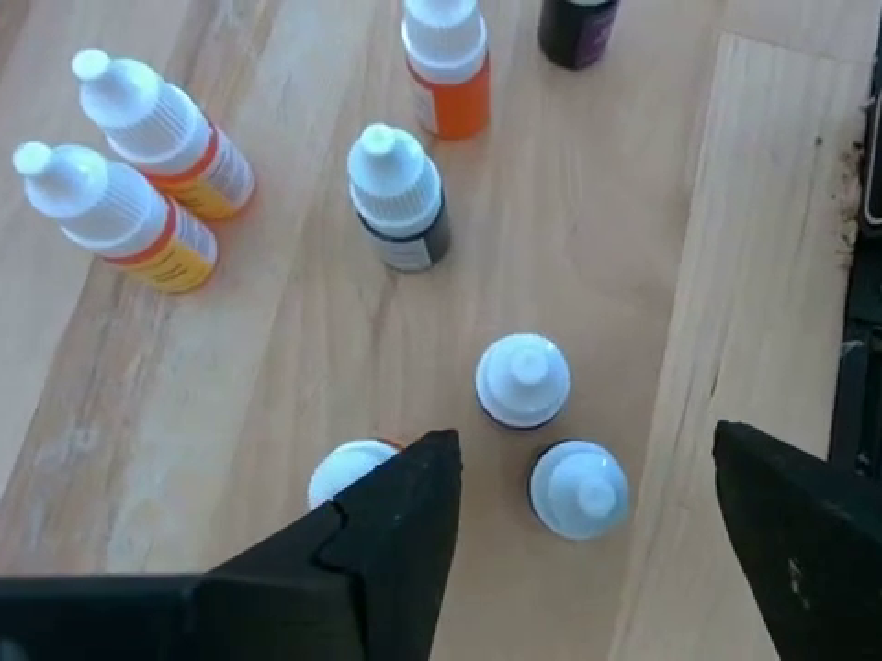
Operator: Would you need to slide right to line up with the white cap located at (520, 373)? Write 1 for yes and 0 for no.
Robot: 0
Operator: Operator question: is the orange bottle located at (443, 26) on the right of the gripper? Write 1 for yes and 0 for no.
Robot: 0
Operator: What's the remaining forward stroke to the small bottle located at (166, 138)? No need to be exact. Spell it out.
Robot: One inch
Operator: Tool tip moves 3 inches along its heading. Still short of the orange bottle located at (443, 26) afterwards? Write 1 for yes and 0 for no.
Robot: 0
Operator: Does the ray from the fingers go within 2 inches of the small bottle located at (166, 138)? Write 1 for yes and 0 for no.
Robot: 0
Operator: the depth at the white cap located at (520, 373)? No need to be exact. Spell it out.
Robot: Four inches
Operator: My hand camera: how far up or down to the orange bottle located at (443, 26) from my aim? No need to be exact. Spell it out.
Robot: Up: three inches
